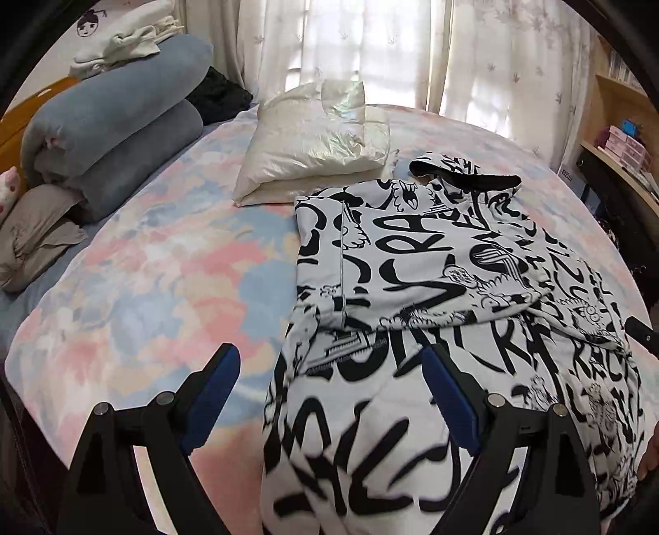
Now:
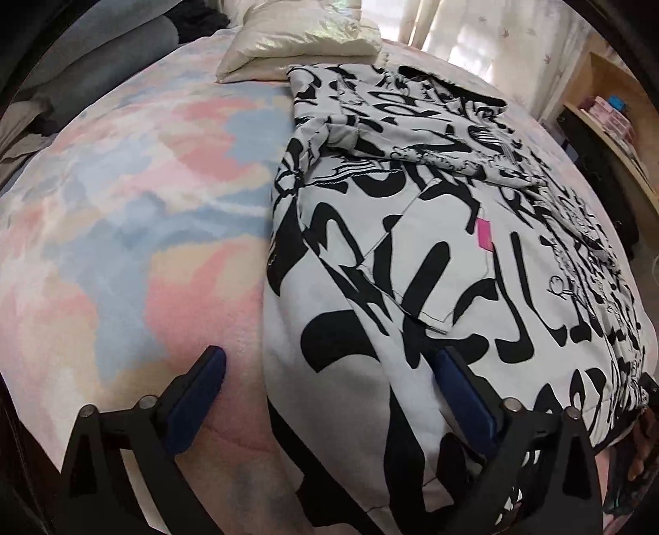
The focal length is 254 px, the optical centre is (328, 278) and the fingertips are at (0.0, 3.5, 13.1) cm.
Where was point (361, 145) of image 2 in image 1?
[350, 321]
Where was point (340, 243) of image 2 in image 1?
[314, 434]
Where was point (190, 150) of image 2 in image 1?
[211, 318]
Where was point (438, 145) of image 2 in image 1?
[427, 300]
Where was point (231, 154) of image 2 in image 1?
[244, 328]
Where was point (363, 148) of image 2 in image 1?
[352, 324]
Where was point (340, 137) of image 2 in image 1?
[329, 322]
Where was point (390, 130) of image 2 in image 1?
[379, 300]
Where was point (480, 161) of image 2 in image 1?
[471, 306]
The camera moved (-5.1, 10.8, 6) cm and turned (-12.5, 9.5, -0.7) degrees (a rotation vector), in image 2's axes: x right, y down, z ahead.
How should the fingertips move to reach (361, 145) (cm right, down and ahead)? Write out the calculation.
Match in image 1: (350, 321)
Lens distortion: too large to triangulate
Depth by eye ~ 19.9 cm
Right of the camera ~ 2.9 cm
Down from the camera ~ -11.7 cm
From the fingertips = (right, down, depth) - fingertips = (2.9, -11.7, 19.9) - (0.0, 3.5, 13.1) = (2.9, -15.2, 6.8) cm
Would the fingertips close on that exact spot? no
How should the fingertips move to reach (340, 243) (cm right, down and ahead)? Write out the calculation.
Match in image 1: (314, 434)
Lens distortion: too large to triangulate
Depth by eye ~ 14.9 cm
Right of the camera = (x - centre x) * depth / focal length = (340 - 328) * 14.9 / 254 = 0.7 cm
Down from the camera = (y - centre y) * depth / focal length = (243 - 278) * 14.9 / 254 = -2.1 cm
From the fingertips = (right, down, depth) - fingertips = (0.7, -2.1, 14.9) - (0.0, 3.5, 13.1) = (0.7, -5.6, 1.8) cm
Would the fingertips close on that exact spot? no
